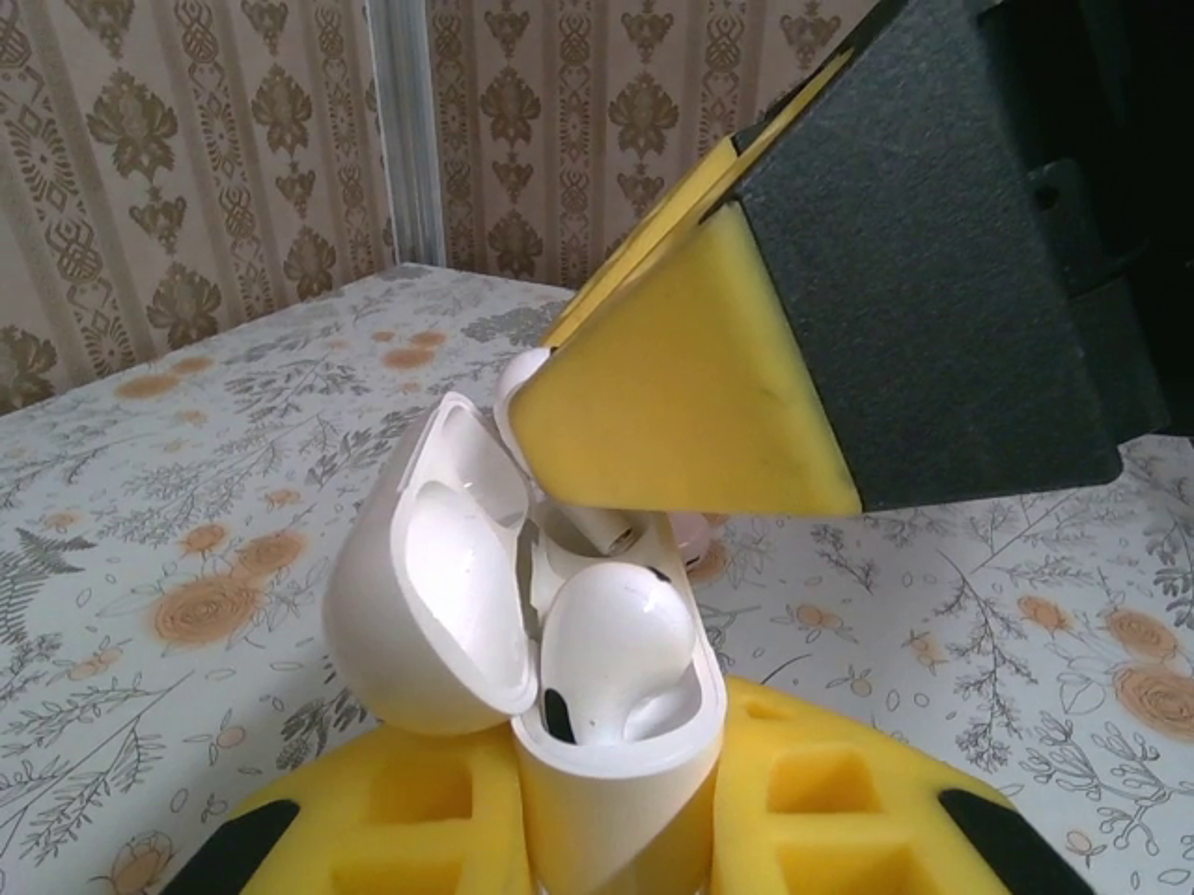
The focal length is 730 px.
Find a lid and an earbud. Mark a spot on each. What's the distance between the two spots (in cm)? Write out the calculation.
Lid: pixel (430, 644), depth: about 5.6 cm
Earbud: pixel (620, 633), depth: about 6.7 cm
Offset across the image: about 1.5 cm
Depth offset = 6.7 - 5.6 = 1.1 cm
Distance = sqrt(offset across the image^2 + depth offset^2) = sqrt(1.5^2 + 1.1^2) = 1.9 cm
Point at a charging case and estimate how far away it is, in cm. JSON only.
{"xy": [433, 605], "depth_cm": 6.1}
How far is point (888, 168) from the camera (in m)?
0.071
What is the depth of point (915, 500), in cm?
7.9
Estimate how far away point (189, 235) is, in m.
0.580
